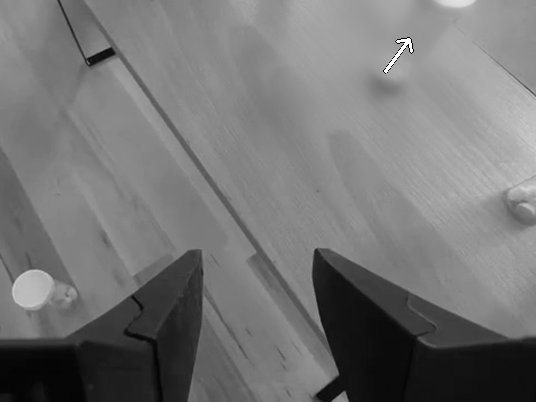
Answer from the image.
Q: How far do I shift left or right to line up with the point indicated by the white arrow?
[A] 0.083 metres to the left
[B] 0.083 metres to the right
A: B
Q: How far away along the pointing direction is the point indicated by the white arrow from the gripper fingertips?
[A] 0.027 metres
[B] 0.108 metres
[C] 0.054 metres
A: B
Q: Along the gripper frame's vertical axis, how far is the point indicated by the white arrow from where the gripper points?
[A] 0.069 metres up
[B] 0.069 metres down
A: A
